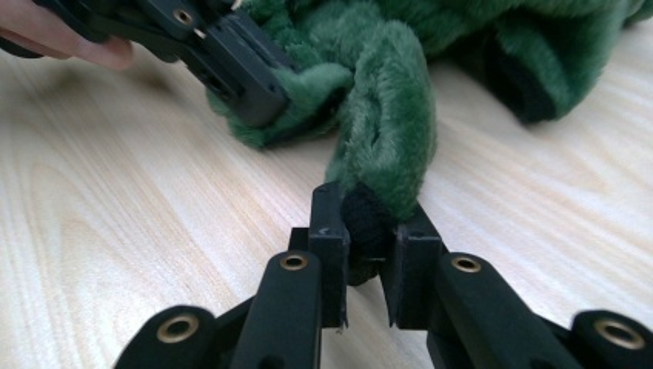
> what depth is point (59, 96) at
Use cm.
Approx. 18.8 cm
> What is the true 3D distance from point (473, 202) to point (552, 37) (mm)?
Approx. 72 mm
